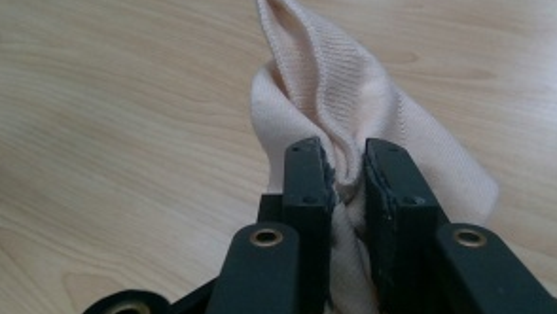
**Question:** Give me the range from the camera to the pale pink knitted sock near (326, 86).
(1) 185 mm
(2) 294 mm
(3) 73 mm
(4) 116 mm
**Answer:** 4

**Question:** I want to know how far the surface at (288, 67) is from the camera.
(1) 122 mm
(2) 77 mm
**Answer:** 1

**Question:** Checking: how far is the surface at (71, 190) from my camera right now?
(1) 82 mm
(2) 142 mm
(3) 245 mm
**Answer:** 3

